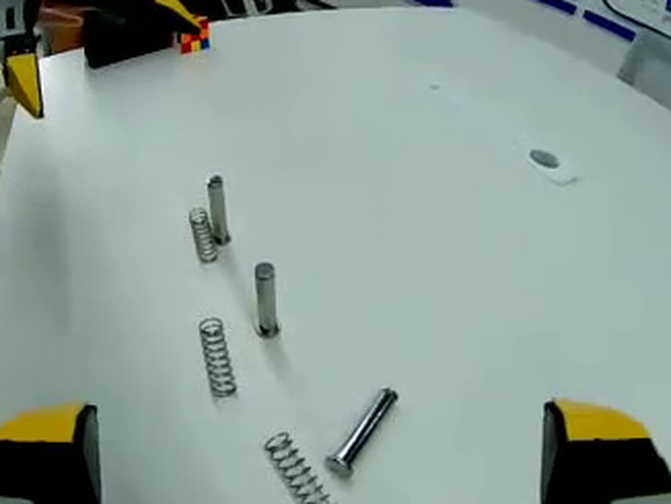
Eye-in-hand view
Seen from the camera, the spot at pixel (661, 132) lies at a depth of 24.1 in.
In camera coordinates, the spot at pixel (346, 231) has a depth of 14.1 in.
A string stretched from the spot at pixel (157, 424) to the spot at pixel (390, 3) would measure 138.1 in.
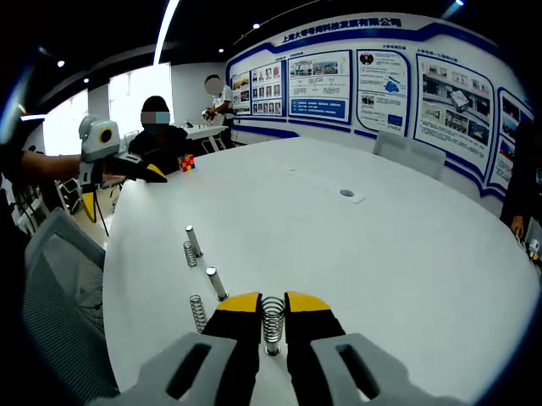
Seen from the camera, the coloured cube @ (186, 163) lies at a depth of 24.8 in.
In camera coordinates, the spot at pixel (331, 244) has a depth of 11.5 in.
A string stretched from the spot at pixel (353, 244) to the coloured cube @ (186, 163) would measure 25.1 in.
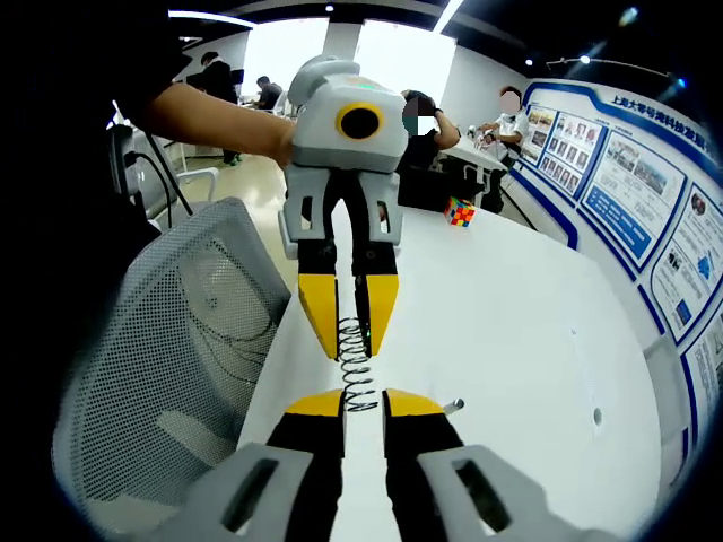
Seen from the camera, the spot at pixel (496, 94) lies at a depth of 114.0 in.
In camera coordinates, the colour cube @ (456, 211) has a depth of 22.0 in.
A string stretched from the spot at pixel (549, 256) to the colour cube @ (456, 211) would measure 15.1 in.
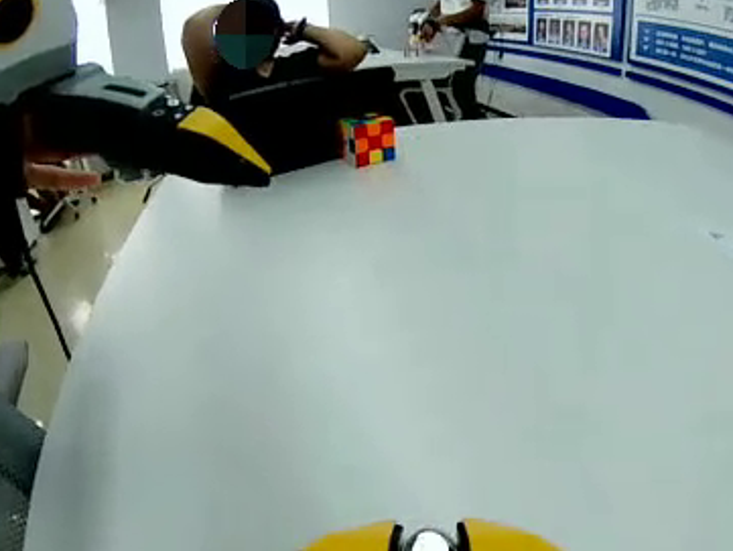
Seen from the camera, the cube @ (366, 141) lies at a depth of 20.4 in.
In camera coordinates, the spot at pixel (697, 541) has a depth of 4.5 in.
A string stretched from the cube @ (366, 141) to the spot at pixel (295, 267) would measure 9.7 in.
